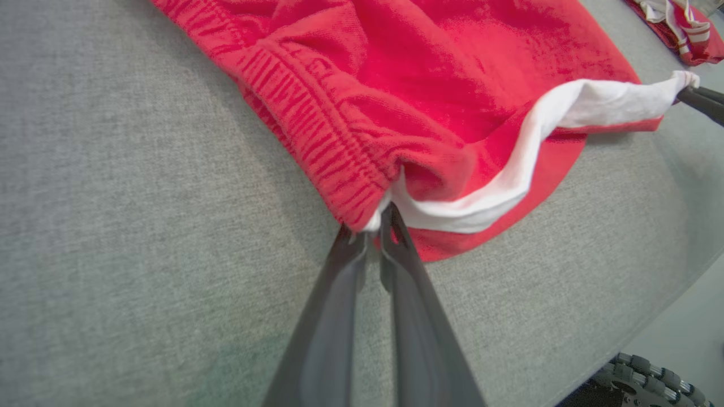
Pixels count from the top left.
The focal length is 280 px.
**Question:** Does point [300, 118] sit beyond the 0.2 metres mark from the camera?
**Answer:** no

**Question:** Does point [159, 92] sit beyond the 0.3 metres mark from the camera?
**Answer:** no

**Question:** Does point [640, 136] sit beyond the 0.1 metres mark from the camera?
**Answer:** yes

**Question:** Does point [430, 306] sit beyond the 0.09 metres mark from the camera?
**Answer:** no

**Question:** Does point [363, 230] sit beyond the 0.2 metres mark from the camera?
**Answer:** no

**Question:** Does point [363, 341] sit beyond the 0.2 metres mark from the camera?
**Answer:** no

